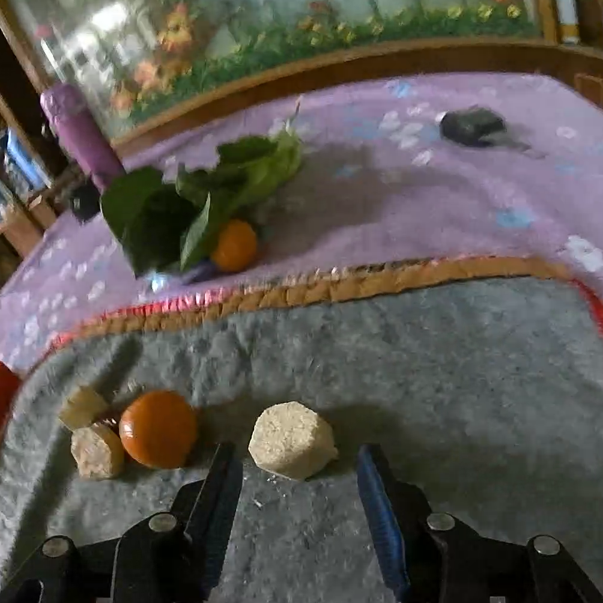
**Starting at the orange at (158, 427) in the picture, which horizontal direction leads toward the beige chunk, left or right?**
right

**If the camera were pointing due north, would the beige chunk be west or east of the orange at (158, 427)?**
east

